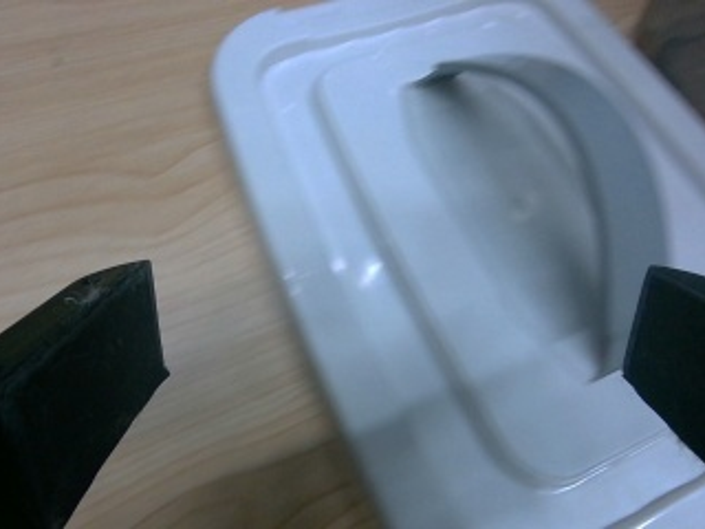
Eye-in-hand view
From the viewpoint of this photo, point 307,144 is 0.185 meters away.
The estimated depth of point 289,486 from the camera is 0.136 meters.
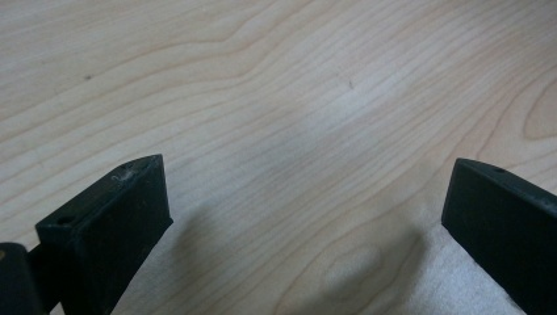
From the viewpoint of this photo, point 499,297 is 0.094 meters away.
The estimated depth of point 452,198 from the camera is 0.083 meters.
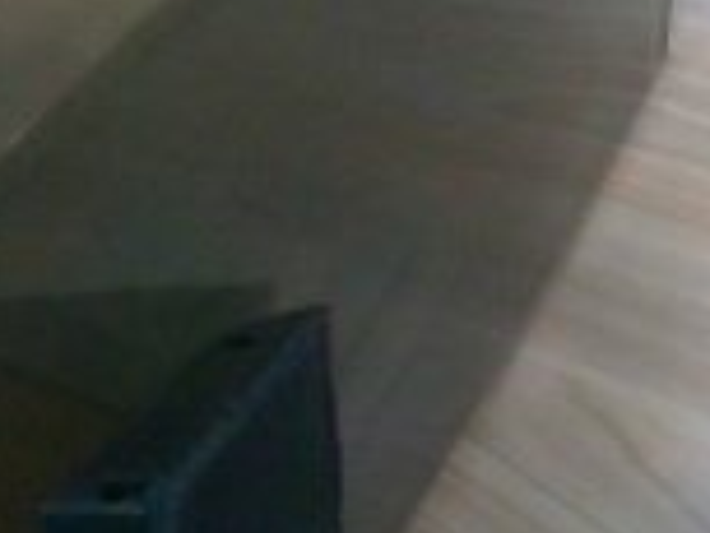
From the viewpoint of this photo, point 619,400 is 0.154 meters away.
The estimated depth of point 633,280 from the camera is 0.167 meters.
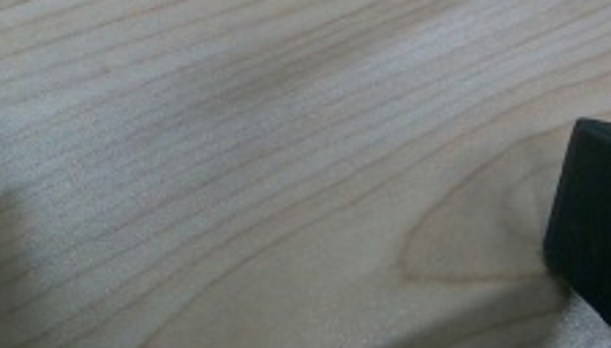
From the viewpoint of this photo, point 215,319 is 0.092 meters away.
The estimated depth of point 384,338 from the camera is 0.096 meters.
